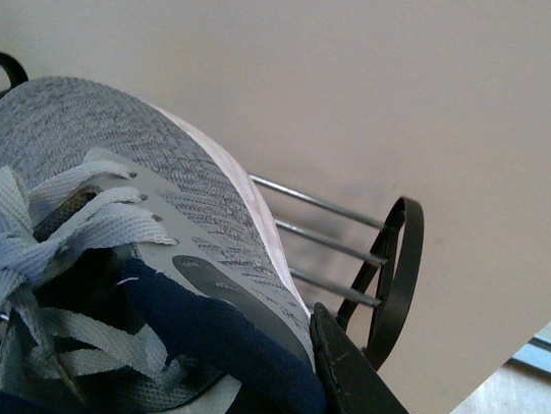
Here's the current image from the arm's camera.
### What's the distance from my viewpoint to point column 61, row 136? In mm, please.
Roughly 154mm.

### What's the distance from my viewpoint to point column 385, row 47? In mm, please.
Roughly 391mm.

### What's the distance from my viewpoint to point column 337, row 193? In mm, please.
Roughly 478mm.

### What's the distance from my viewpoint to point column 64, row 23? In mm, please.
Roughly 462mm.

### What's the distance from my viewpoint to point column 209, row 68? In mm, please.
Roughly 444mm.

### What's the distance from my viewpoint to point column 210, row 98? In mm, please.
Roughly 462mm.

